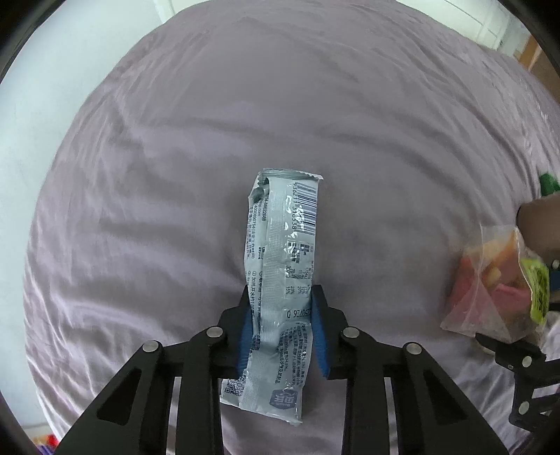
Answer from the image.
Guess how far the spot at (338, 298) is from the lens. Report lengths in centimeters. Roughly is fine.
approx. 11 centimeters
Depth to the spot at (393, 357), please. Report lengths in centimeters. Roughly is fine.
approx. 6 centimeters
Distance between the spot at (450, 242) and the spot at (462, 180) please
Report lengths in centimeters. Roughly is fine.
approx. 6 centimeters
